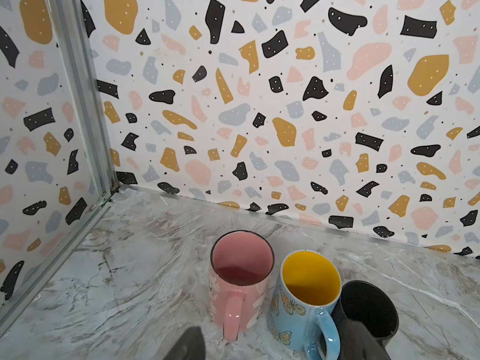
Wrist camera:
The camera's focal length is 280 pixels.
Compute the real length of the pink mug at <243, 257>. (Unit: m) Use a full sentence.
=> Measured along its longest side, the pink mug at <243, 257> is about 0.129 metres.
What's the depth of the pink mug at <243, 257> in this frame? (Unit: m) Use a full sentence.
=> In camera coordinates, the pink mug at <243, 257> has a depth of 0.424 metres.
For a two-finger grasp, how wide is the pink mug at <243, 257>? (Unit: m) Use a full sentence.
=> A gripper closing on the pink mug at <243, 257> needs an opening of about 0.075 metres.
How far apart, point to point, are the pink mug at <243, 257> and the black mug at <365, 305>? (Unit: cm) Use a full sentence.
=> The estimated distance from the black mug at <365, 305> to the pink mug at <243, 257> is 19.4 centimetres.
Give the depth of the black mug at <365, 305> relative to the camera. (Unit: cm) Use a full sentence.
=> In camera coordinates, the black mug at <365, 305> has a depth of 41.7 centimetres.
